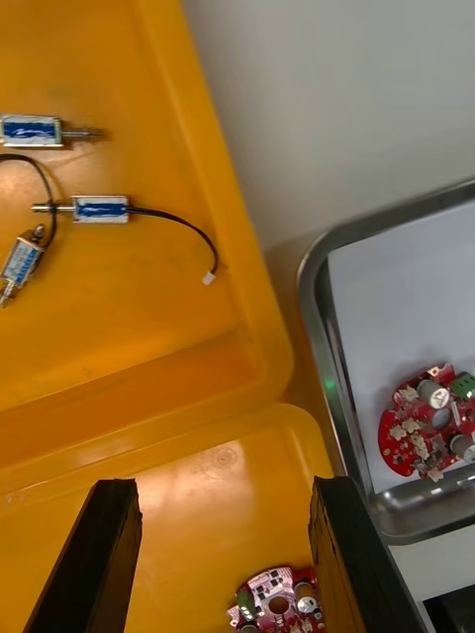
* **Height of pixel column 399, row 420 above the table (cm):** 1.7
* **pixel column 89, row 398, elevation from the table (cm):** 1.8
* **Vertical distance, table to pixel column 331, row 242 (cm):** 2.6
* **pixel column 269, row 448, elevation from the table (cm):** 0.0
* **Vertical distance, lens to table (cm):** 24.7
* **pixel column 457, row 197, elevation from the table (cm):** 2.9
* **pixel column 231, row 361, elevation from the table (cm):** 3.5
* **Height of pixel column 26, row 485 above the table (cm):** 6.7
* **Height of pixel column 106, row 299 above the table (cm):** 0.0
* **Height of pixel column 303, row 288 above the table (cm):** 2.8
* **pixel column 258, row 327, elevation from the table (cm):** 6.8
